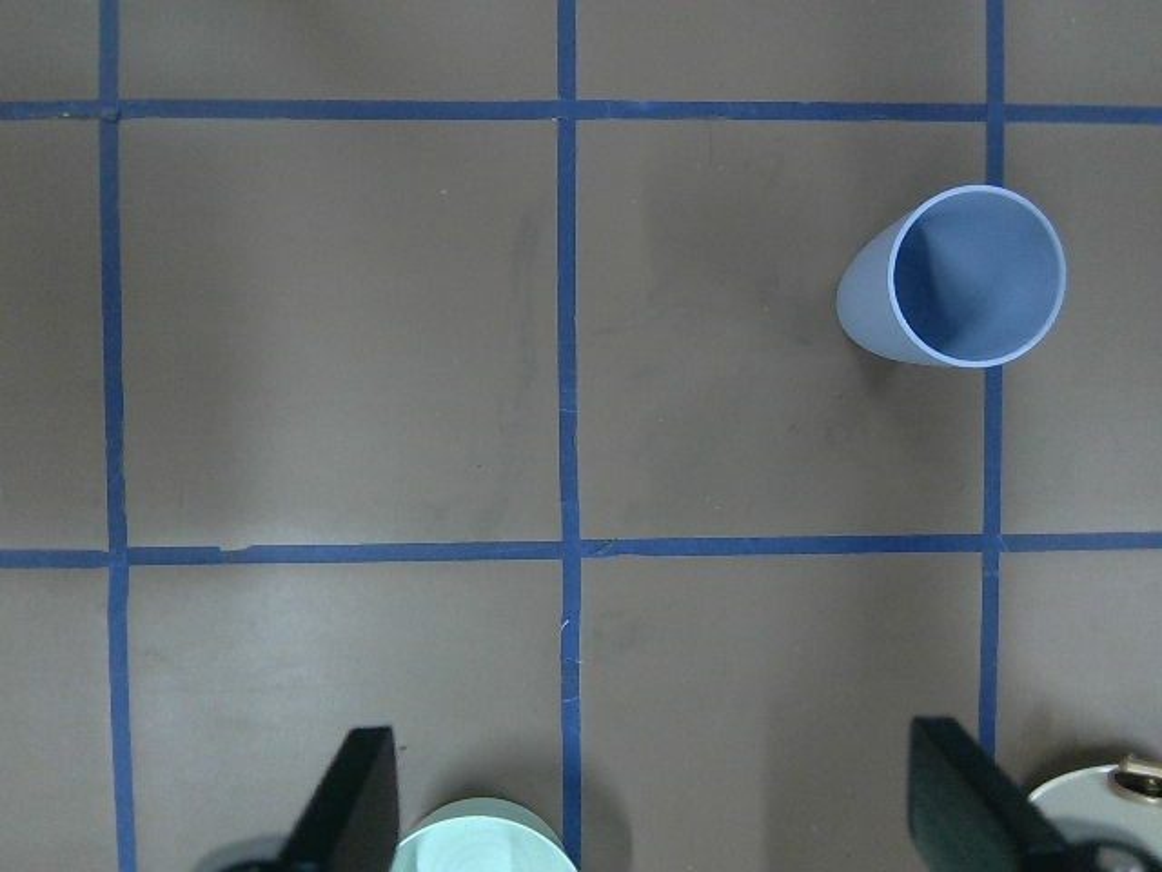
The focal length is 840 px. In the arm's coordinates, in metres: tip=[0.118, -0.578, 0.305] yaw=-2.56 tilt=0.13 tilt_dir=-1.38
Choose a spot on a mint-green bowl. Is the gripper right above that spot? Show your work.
Mint-green bowl: at (476, 840)
Where the gripper would land: (585, 554)
Offset right in the picture ≈ -0.063 m
Offset up in the picture ≈ -0.155 m
Picture right, in the arm's axes = (cos(yaw), sin(yaw)) = (cos(-2.56), sin(-2.56)) = (-0.836, -0.549)
Picture up, in the arm's axes = (-sin(yaw), cos(yaw)) = (0.549, -0.836)
Move = offset right * picture right + offset up * picture up = -0.063 * (-0.836, -0.549) + (-0.155) * (0.549, -0.836) = (-0.032, 0.164) m
Goal = tip + move = (0.118, -0.578) + (-0.032, 0.164) = (0.086, -0.414) m
Distance to move = sqrt((-0.032)^2 + 0.164^2) = 0.167 m
Lined up (within 0.02 m)? 0.167 >= 0.02, so no
